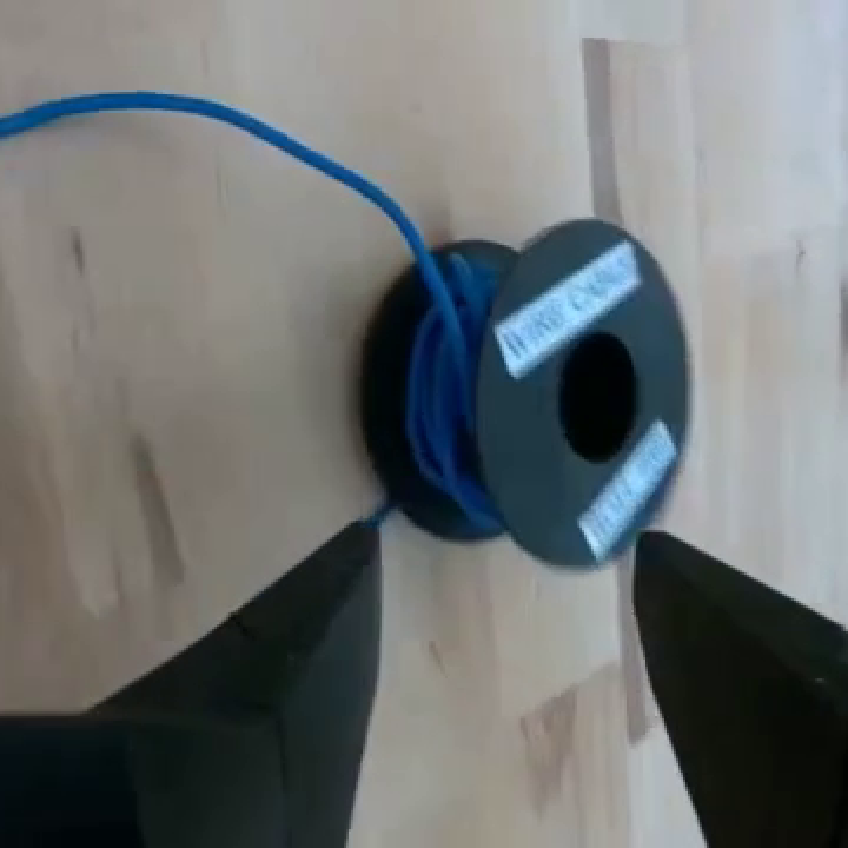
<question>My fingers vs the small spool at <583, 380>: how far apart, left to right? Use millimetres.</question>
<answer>Right 18 mm.</answer>
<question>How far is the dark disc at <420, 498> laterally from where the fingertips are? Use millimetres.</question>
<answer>Left 15 mm.</answer>
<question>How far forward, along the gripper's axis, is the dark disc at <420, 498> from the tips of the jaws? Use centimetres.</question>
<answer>4.9 cm.</answer>
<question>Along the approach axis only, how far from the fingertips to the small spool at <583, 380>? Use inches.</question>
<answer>2.0 in.</answer>
